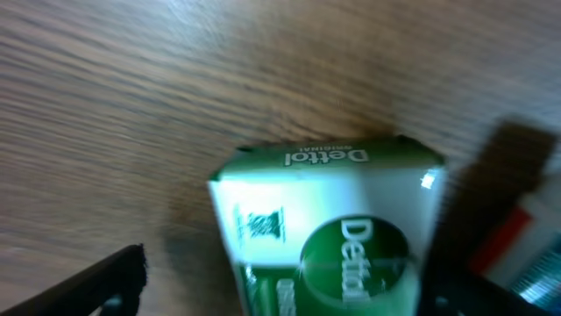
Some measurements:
| the spot at pixel [476, 176] distance to camera | 0.096 metres |
| the spot at pixel [150, 132] camera range | 0.096 metres |
| the spot at pixel [199, 214] depth | 0.107 metres |
| depth to the spot at pixel [396, 209] | 0.070 metres |
| line length the spot at pixel [199, 214] to the spot at pixel [390, 80] | 0.081 metres |
| the spot at pixel [82, 204] → the spot at pixel [280, 269] length | 0.083 metres |
| the spot at pixel [280, 269] z-depth | 0.076 metres |
| the spot at pixel [150, 132] ↔ the spot at pixel [476, 176] distance | 0.112 metres |
